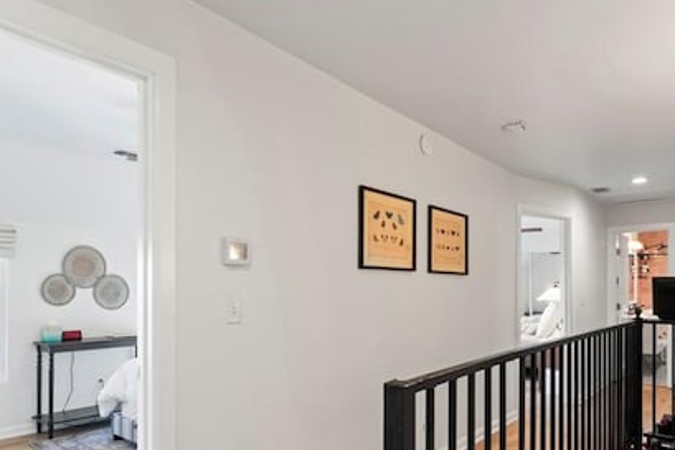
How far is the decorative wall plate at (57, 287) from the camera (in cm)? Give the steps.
Edges: (38, 290), (76, 290)
Real size ≈ 34.0 cm
Size in the image = 76 - 38 = 38 px
Focal length ≈ 500 px
Distance = focal length * real size / size in the image = 500 * 34.0 / 38 = 447.4 cm
